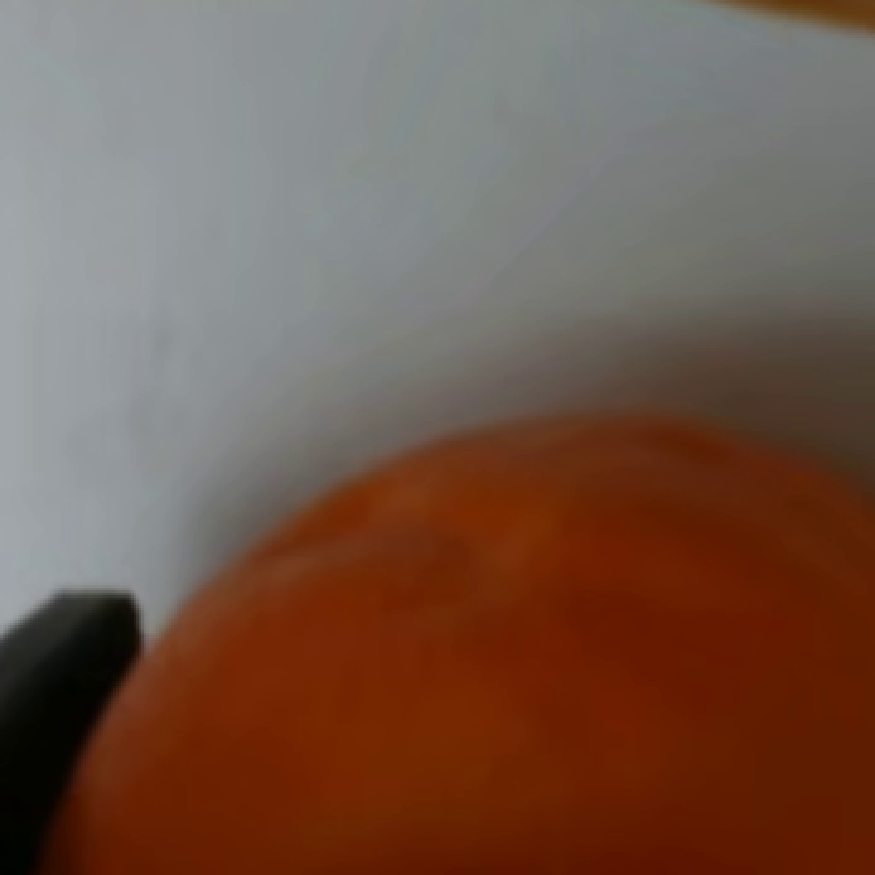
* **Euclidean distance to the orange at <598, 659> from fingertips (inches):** 1.2
